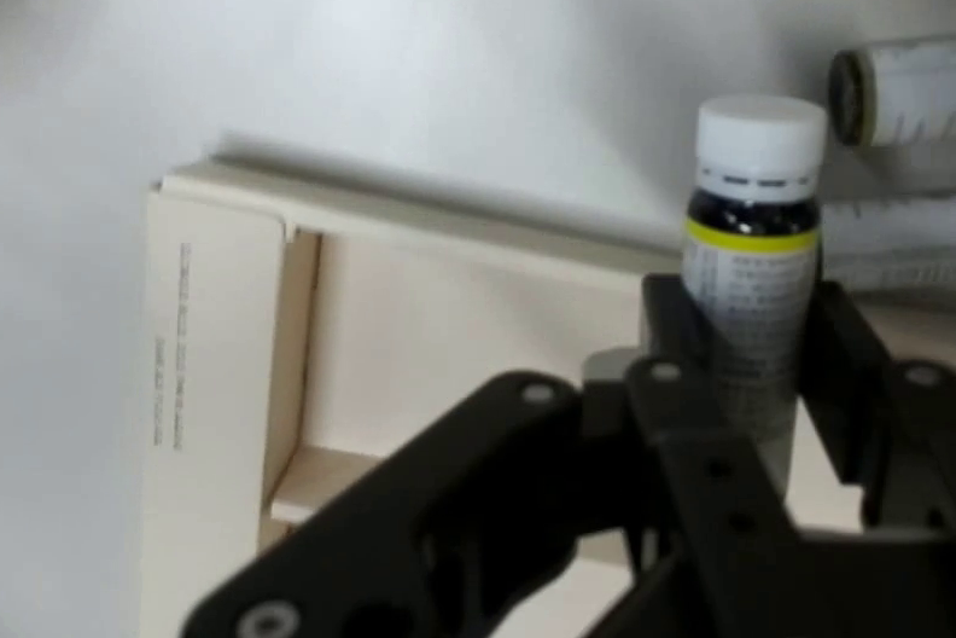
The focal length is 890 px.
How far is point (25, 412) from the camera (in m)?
0.278
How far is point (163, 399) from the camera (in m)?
0.239
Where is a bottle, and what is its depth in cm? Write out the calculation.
Location: (757, 173)
Opposite edges: (684, 286), (811, 296)
Size in the image = sqrt((811 - 684)^2 + (296 - 286)^2) = 127 px
True size: about 2.2 cm
Depth = focal length * true size / size in the image = 890 * 2.2 / 127 = 15.4 cm
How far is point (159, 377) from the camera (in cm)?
23.7
